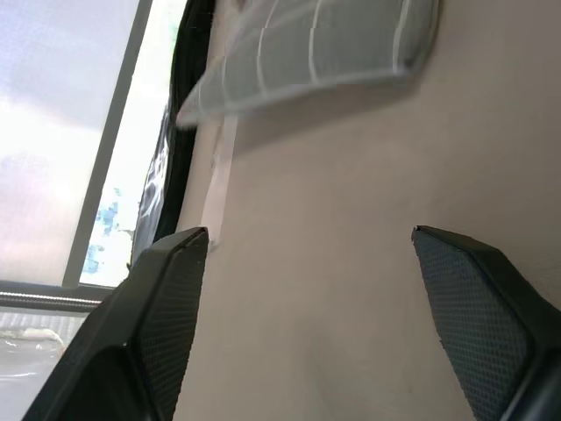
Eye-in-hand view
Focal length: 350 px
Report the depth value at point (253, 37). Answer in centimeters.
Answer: 16.8cm
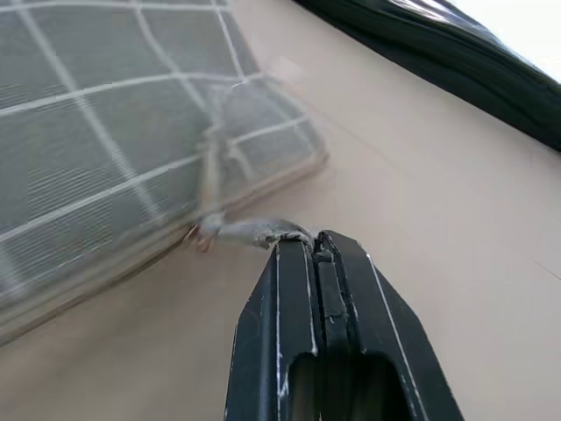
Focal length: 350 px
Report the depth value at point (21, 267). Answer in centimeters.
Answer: 9.0cm
